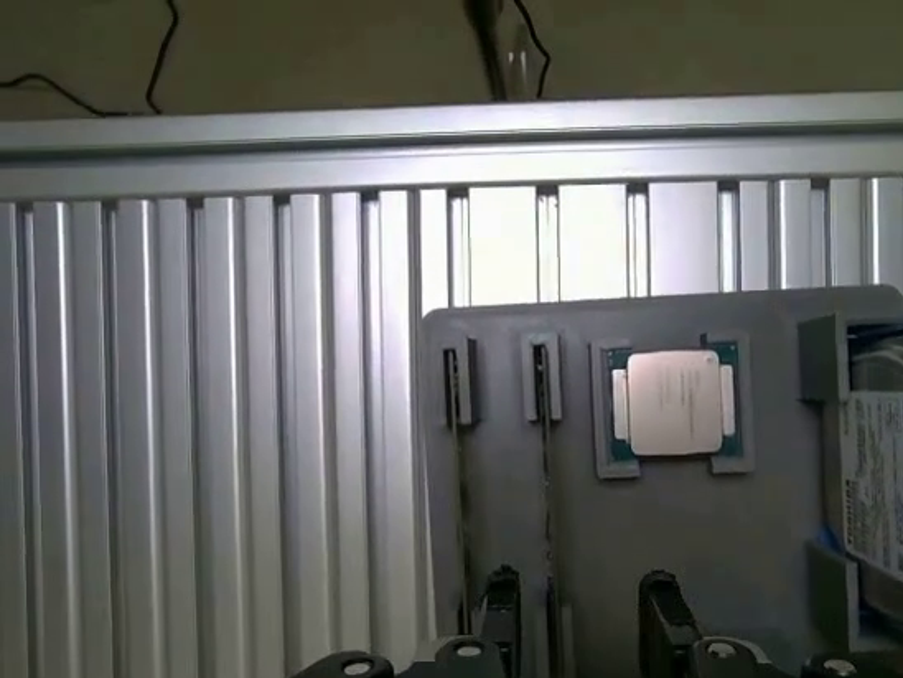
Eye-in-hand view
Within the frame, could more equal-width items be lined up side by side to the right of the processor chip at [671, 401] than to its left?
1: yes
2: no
2: no
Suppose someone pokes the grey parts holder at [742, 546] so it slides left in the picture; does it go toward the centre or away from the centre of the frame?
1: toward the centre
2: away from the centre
1: toward the centre
